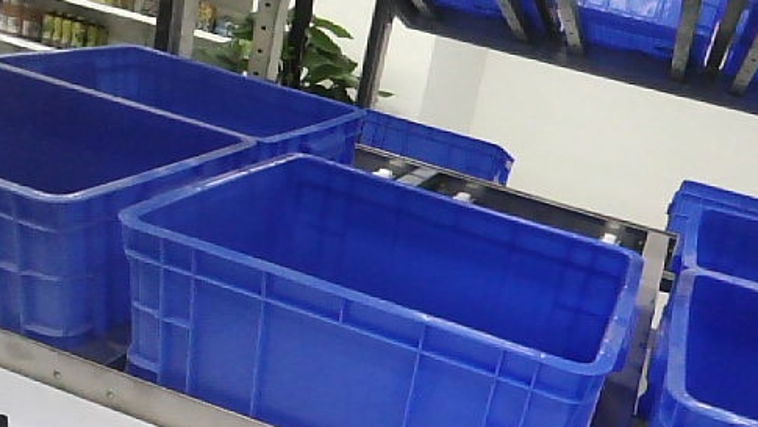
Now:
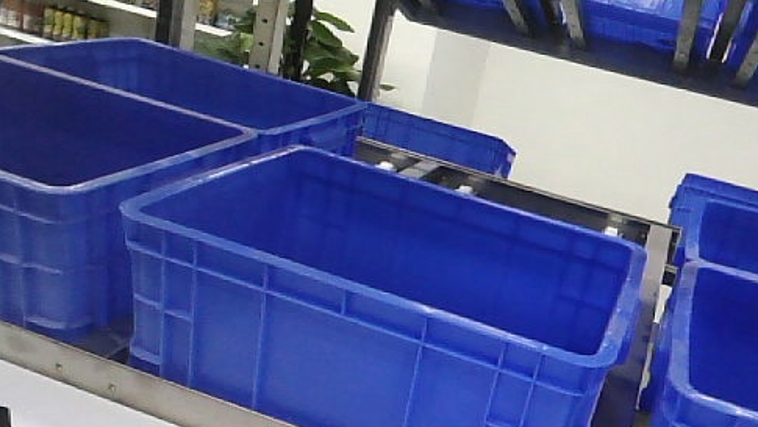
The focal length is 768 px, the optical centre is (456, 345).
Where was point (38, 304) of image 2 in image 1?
[36, 311]
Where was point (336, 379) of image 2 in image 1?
[334, 386]
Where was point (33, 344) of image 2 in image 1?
[31, 352]
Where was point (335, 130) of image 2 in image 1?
[333, 138]
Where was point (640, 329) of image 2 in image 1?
[637, 336]
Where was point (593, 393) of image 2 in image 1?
[590, 400]
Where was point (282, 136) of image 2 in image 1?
[280, 144]
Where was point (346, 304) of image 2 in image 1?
[344, 312]
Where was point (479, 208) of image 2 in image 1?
[477, 216]
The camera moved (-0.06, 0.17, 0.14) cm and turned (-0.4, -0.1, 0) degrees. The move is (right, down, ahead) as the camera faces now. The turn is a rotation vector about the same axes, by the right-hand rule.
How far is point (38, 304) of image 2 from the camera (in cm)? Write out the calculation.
In image 1: (36, 311)
Lens distortion: small
Corrected for the turn = (36, 311) rotated by (0.4, 0.1, 0) degrees = (38, 306)
Parallax in y = 306 - 304 = 2 px, too small to triangulate
Depth by eye ≈ 70.9 cm
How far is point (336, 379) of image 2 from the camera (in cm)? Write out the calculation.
In image 1: (334, 386)
Lens distortion: small
Corrected for the turn = (334, 386) rotated by (0.4, 0.1, 0) degrees = (335, 381)
Parallax in y = 381 - 379 = 2 px, too small to triangulate
Depth by eye ≈ 64.2 cm
